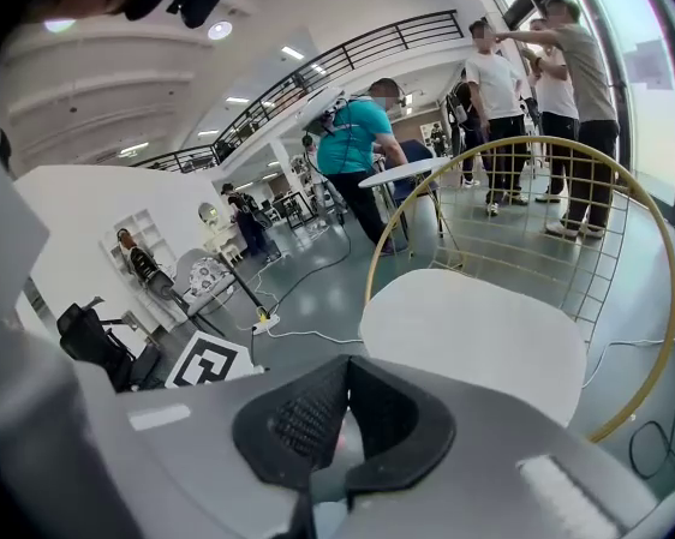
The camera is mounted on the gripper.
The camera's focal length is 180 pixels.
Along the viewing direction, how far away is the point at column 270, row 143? 4.12 metres from the camera.
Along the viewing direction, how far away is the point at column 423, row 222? 1.71 metres from the camera.
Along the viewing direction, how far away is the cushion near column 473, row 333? 0.25 metres from the camera.
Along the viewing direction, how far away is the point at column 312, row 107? 0.90 metres from the camera.
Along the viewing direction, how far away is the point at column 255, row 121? 4.16 metres from the camera.
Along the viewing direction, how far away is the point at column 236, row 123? 4.27 metres from the camera.
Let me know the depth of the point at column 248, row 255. I'd estimate 3.79 metres.
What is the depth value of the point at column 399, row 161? It's roughly 1.02 metres from the lens.
